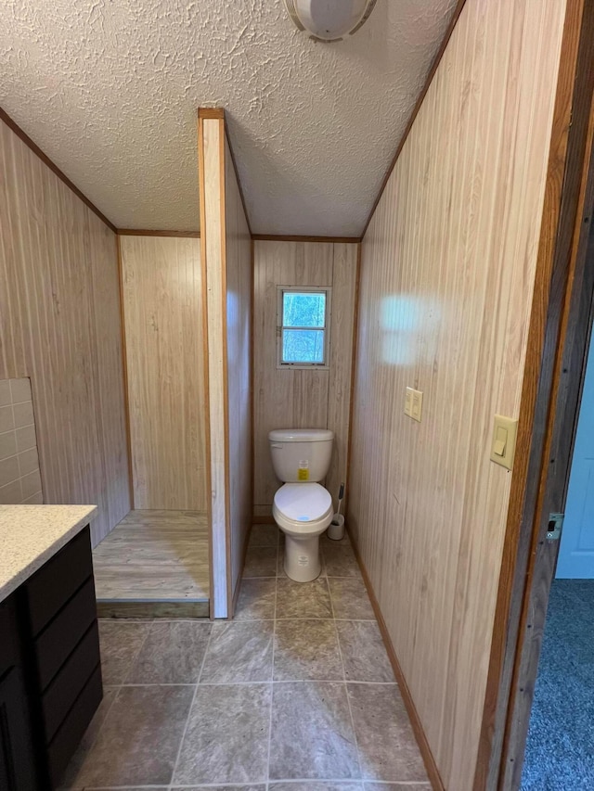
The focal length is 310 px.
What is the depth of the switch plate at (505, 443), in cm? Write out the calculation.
Edges: (506, 417), (501, 466)
Real size ≈ 11.3 cm
Size in pixels = √((506 - 501)² + (466 - 417)²) = 49 px
Depth = focal length × real size / size in pixels = 310 × 11.3 / 49 = 71.5 cm
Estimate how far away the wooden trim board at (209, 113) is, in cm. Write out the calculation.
Edges: (197, 113), (224, 113)
Real size ≈ 11.0 cm
Size in pixels = 224 - 197 = 27 px
Depth = focal length × real size / size in pixels = 310 × 11.0 / 27 = 126.3 cm
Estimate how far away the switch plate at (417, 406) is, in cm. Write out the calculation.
Edges: (418, 390), (415, 421)
Real size ≈ 11.8 cm
Size in pixels = √((418 - 415)² + (421 - 390)²) = 31 px
Depth = focal length × real size / size in pixels = 310 × 11.8 / 31 = 118.0 cm
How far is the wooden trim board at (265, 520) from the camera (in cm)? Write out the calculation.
Edges: (252, 521), (274, 519)
Real size ≈ 18.0 cm
Size in pixels = √((274 - 252)² + (521 - 519)²) = 22 px
Depth = focal length × real size / size in pixels = 310 × 18.0 / 22 = 253.6 cm
